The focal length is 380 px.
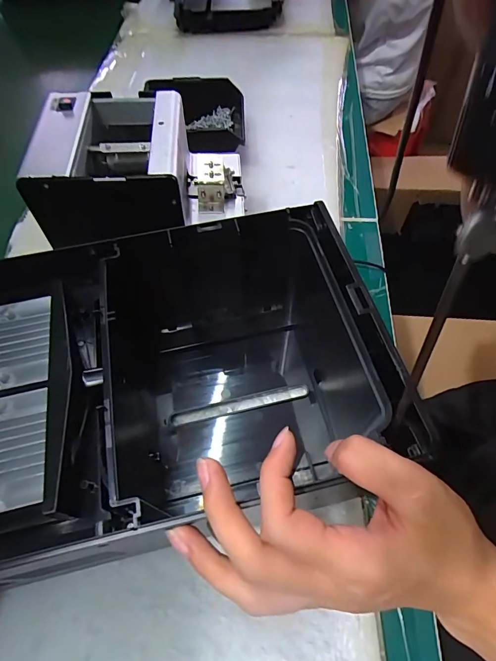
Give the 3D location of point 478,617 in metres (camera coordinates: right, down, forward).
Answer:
(0.106, 0.133, 0.177)

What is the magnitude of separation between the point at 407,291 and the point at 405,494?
0.985 metres

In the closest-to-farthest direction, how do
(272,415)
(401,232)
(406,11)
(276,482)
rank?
(276,482)
(272,415)
(406,11)
(401,232)

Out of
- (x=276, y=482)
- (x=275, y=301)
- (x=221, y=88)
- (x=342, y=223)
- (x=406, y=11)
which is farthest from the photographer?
(x=406, y=11)

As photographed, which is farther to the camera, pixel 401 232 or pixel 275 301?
pixel 401 232

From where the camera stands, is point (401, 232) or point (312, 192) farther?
point (401, 232)

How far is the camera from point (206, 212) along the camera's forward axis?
0.372 m

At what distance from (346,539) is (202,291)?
26.2 centimetres

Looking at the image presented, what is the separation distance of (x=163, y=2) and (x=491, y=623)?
1102 mm

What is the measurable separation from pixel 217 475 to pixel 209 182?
279mm

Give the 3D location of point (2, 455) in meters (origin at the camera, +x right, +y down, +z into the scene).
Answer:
(-0.136, 0.070, 0.213)

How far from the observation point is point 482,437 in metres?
0.344

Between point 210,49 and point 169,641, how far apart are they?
2.806 ft

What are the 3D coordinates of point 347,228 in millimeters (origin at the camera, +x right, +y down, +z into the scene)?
(122, -125, 470)

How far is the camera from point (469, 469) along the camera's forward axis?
32.2cm

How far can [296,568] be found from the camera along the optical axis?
6.44 inches

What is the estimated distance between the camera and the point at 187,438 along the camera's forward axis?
1.080ft

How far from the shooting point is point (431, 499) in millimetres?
169

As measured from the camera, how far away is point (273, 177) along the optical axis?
51.0 centimetres

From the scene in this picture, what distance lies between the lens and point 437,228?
102.4cm

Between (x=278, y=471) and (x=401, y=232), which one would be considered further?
(x=401, y=232)

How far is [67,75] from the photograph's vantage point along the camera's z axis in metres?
0.737
